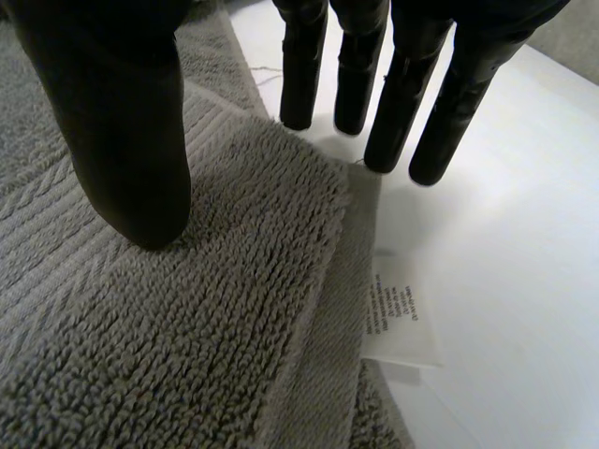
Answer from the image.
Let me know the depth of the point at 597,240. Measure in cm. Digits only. 20.5
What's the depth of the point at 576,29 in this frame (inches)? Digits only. 18.7
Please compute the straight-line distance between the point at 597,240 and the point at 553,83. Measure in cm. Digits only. 29.2
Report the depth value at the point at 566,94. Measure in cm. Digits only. 39.5
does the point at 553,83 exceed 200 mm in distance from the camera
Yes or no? yes
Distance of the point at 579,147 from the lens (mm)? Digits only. 289
